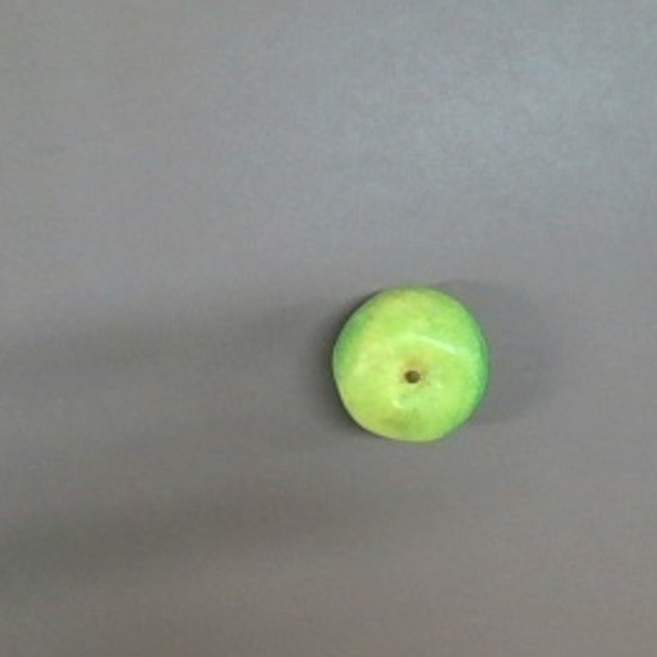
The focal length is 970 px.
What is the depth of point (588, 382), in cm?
55.4
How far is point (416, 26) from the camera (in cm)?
50.3
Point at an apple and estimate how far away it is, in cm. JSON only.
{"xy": [409, 349], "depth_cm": 48.2}
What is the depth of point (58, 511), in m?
0.565
